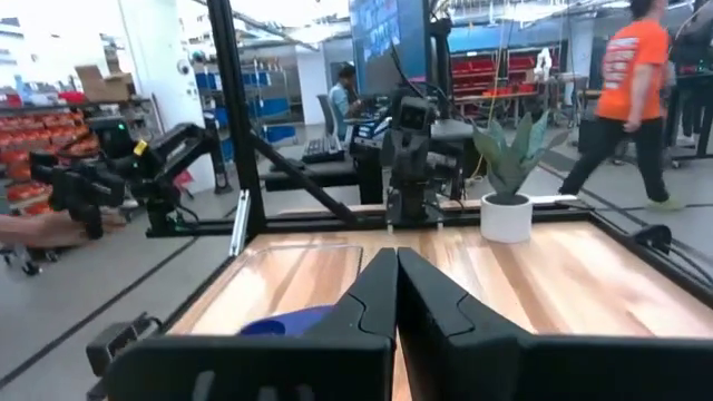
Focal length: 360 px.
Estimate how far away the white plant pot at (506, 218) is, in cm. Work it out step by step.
Real size ≈ 9.3 cm
Opposite edges: (481, 217), (531, 217)
Size in pixels = 531 − 481 = 50 px
Distance = focal length × real size ÷ size in pixels = 360 × 9.3 ÷ 50 = 67.0 cm
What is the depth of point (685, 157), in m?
4.468
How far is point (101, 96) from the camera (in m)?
3.501
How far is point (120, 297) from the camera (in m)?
2.250
